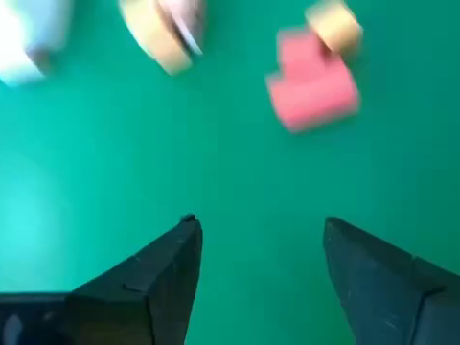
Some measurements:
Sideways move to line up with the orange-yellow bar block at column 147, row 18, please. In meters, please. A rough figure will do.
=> Best guess: 0.10 meters left.
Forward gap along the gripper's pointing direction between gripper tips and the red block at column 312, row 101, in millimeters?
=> About 172 millimeters along the axis.
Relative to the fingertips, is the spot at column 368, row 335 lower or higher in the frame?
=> The spot at column 368, row 335 is lower in the frame.
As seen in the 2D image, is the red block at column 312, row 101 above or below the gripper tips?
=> In the 2D image, the red block at column 312, row 101 is above the gripper tips.
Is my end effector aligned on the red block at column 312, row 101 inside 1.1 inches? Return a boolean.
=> False
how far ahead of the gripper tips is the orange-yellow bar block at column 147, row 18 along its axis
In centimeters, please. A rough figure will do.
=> 27 centimeters ahead.
